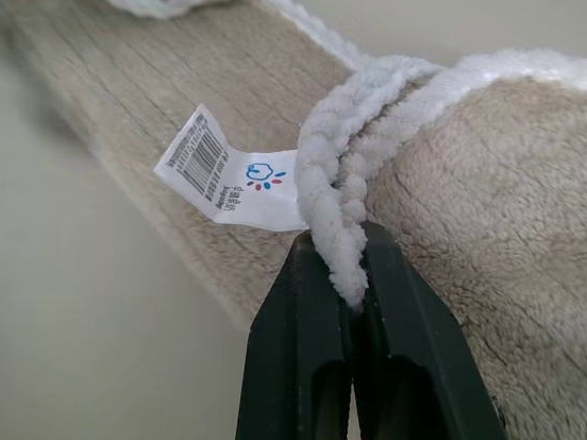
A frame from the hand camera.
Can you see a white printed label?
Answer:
yes
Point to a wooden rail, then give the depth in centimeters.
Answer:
I can't spot any wooden rail.
